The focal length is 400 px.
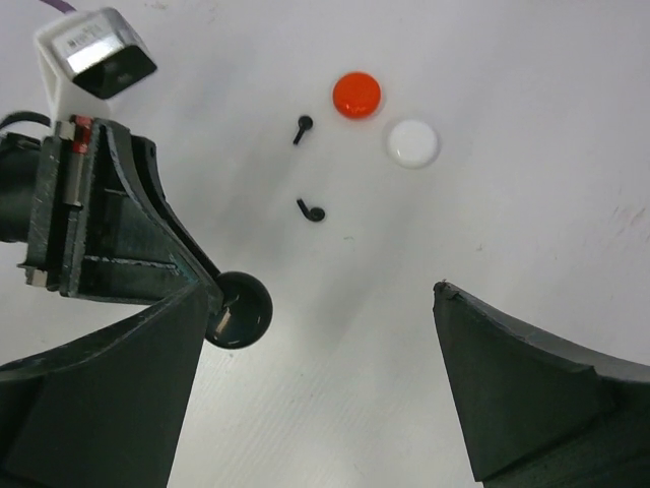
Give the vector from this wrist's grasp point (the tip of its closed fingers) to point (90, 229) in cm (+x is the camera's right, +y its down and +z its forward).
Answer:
(-12.6, -2.6, 6.5)

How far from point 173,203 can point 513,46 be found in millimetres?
393

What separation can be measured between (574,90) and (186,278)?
41.4 cm

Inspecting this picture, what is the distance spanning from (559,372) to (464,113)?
38.2 centimetres

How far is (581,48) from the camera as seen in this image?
40.7 centimetres

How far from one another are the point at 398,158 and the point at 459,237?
97 millimetres

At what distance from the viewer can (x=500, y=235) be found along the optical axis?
379 mm

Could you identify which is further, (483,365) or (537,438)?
(483,365)

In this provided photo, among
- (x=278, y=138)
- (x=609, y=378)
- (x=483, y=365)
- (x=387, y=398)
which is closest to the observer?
(x=609, y=378)

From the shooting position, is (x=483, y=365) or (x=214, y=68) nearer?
(x=483, y=365)

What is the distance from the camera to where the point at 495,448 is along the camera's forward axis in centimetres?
9.8

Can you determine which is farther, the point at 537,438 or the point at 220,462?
the point at 220,462

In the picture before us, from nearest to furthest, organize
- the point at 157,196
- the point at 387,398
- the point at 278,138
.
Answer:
1. the point at 157,196
2. the point at 387,398
3. the point at 278,138

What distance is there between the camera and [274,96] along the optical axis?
424mm

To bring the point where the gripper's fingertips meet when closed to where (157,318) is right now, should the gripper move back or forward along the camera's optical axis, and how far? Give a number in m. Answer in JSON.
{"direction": "back", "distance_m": 0.044}

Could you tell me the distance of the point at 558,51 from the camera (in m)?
0.409

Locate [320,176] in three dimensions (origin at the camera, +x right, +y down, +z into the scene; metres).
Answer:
(-0.005, -0.070, 0.404)

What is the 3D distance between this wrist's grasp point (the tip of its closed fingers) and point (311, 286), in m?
0.236

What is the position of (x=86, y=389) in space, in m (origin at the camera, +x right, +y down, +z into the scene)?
(-0.044, 0.027, 0.073)

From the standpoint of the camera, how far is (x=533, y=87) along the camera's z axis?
1.324ft

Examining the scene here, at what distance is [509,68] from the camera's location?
0.409 m

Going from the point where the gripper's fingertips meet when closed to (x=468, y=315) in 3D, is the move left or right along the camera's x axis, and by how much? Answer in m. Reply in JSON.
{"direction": "right", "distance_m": 0.043}

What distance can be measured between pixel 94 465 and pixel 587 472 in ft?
0.300

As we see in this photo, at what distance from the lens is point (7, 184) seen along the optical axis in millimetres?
213

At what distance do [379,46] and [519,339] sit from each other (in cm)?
41.0

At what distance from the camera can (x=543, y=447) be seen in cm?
7.6

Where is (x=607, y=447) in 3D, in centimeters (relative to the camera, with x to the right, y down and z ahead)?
(4.5, 3.2, 6.2)
